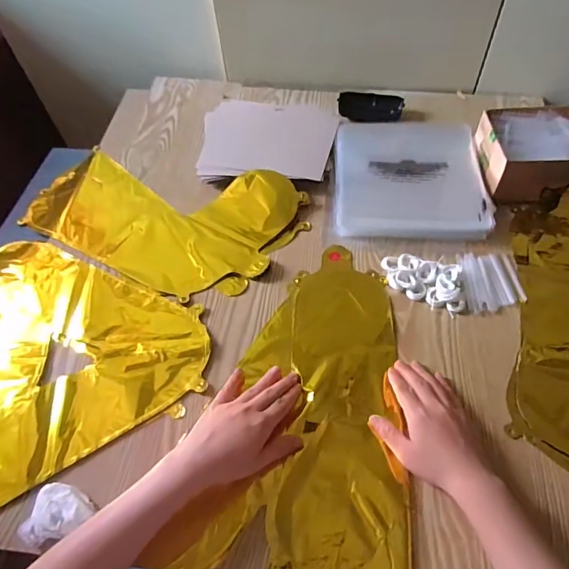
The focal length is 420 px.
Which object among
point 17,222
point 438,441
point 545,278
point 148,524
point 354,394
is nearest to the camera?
point 148,524

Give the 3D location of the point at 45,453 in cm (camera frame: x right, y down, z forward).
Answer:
(-25.8, 18.3, 44.6)

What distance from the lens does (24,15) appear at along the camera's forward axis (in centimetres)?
98.4

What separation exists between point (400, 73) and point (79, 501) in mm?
873

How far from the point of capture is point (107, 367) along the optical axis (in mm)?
501

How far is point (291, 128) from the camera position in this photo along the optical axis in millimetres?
734

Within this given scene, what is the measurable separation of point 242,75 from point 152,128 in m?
0.218

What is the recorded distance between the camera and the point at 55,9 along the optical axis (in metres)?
1.010

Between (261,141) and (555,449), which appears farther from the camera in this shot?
(261,141)

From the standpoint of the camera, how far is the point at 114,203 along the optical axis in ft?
2.264

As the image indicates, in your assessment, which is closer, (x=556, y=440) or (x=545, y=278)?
(x=556, y=440)

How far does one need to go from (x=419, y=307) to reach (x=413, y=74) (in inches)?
21.03

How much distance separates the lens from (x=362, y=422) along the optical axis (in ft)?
1.441

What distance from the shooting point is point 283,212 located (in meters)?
0.639

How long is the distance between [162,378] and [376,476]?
10.43 inches

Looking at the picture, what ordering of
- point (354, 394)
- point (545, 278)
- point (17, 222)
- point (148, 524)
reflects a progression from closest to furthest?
point (148, 524), point (354, 394), point (545, 278), point (17, 222)

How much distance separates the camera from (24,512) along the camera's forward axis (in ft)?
1.338

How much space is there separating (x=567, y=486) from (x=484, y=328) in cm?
19.1

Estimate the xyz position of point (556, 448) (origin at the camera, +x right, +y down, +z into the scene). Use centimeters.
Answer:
(28.5, 17.1, 41.4)

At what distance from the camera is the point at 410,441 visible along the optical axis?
1.316 ft

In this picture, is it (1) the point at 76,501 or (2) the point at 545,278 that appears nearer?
(1) the point at 76,501

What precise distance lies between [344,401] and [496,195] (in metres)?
0.399

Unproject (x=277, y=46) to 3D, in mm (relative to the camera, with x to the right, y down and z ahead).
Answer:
(-12, -446, 853)
